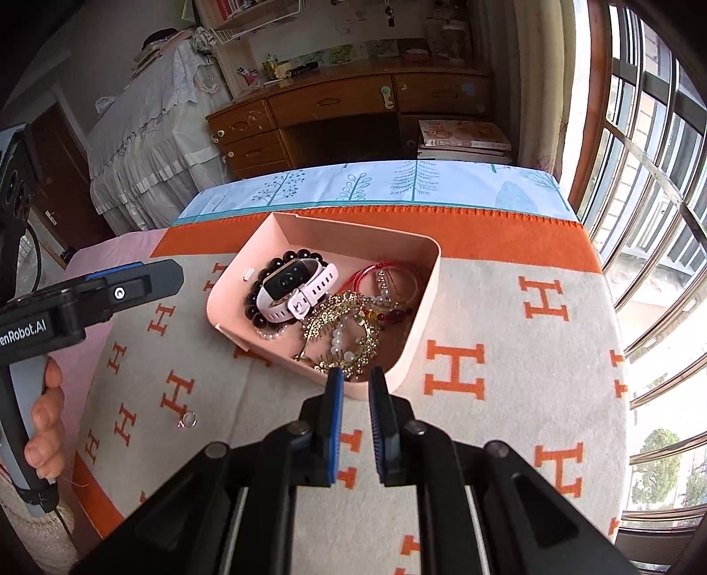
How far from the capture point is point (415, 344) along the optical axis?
192 mm

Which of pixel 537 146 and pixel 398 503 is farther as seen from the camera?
pixel 537 146

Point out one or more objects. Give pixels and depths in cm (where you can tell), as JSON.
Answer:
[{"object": "gold hairpiece", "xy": [340, 319], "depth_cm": 21.9}, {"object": "small ring", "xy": [189, 419]}, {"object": "red cord bracelet", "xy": [359, 278]}, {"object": "pink-strapped watch", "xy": [300, 288], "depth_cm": 20.1}, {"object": "pink tray", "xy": [423, 301], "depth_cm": 17.2}]

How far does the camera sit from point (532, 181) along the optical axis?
0.29m

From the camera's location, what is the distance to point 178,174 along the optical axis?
105.2cm

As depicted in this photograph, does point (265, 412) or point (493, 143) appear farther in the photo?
point (493, 143)

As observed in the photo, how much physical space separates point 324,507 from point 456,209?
309 millimetres

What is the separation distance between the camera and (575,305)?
0.604 ft

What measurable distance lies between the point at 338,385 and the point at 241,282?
0.18 meters

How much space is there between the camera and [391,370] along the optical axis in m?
0.15

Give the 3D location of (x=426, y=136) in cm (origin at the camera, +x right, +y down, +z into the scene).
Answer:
(18.8, -43.8, 59.0)

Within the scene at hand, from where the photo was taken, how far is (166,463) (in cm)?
18.1

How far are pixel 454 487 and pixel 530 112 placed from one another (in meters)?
0.64

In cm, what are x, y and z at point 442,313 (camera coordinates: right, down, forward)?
(7.1, 0.7, 21.2)

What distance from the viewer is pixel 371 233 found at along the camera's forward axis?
0.728ft

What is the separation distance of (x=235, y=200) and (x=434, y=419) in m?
0.43

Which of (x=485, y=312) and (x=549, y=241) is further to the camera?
(x=549, y=241)

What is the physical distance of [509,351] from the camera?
18.2 centimetres
